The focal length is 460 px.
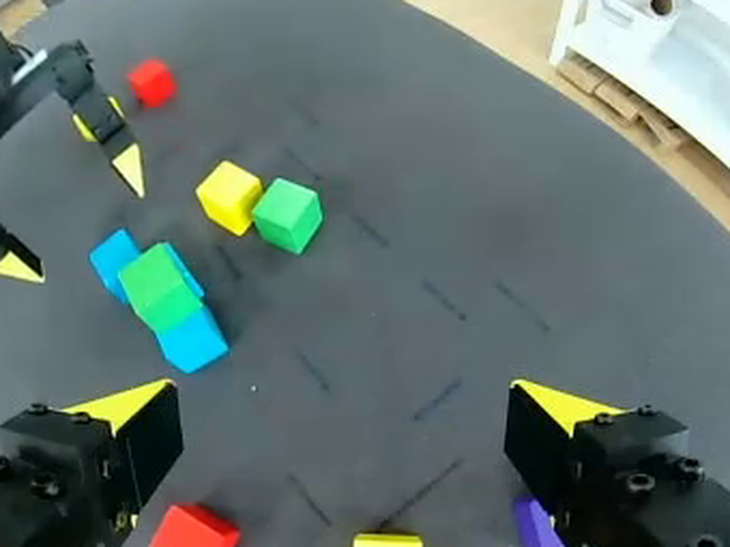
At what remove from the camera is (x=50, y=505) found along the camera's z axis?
49 mm

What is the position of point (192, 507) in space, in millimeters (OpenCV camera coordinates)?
(-87, 122, 199)

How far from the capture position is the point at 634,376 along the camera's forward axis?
23.4 cm

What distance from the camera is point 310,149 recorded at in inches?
12.70

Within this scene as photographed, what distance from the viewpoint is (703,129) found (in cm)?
108.8

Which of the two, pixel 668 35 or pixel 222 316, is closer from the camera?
pixel 222 316

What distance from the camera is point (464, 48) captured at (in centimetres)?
37.4

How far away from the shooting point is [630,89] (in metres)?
1.32

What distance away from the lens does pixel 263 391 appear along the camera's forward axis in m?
0.24

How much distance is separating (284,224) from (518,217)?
152mm

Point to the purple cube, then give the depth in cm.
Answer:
[533, 530], 17.9 cm

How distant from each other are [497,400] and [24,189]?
41.2 centimetres

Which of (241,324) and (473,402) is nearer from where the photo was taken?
(473,402)

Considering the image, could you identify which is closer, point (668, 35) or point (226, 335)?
point (226, 335)

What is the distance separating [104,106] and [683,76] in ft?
5.58

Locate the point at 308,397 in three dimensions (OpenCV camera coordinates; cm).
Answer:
(-3.1, 6.8, 24.0)

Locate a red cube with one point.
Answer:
(198,539)

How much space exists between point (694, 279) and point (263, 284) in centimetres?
29.4

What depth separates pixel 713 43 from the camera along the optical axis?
127.5 centimetres
